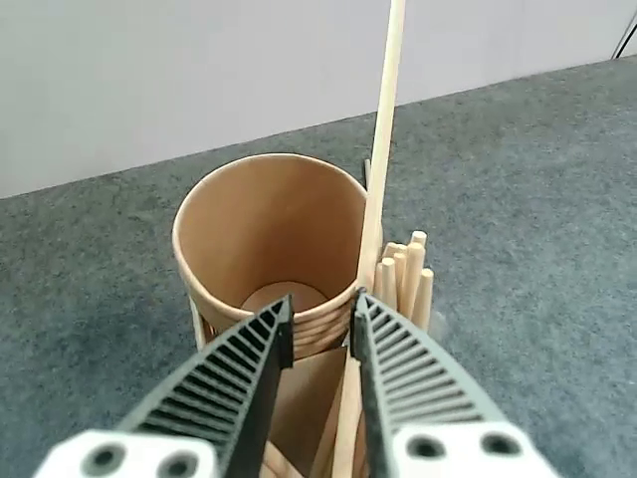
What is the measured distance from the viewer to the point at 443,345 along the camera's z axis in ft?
1.06

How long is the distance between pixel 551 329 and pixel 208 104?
363mm

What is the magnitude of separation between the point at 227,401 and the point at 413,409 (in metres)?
0.04

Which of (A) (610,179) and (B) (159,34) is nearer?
(B) (159,34)

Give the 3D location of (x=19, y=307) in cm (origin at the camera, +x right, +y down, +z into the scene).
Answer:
(-23.1, 5.3, 34.9)

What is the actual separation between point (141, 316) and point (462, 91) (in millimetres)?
448

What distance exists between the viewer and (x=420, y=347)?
10.3 centimetres

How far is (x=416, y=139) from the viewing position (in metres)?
0.49

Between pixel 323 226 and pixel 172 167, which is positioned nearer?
pixel 323 226

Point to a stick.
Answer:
(384, 149)

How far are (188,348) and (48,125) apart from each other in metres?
0.25

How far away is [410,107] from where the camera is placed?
1.754 ft

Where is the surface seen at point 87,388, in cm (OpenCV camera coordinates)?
(-15.5, 10.1, 30.4)

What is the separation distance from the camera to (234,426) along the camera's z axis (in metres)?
0.09

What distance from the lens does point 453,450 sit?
2.87 inches

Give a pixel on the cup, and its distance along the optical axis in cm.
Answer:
[269,229], 20.9 cm

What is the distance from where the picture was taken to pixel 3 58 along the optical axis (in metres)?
0.35

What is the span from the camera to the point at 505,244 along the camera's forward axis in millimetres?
387

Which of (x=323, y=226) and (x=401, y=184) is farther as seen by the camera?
(x=401, y=184)
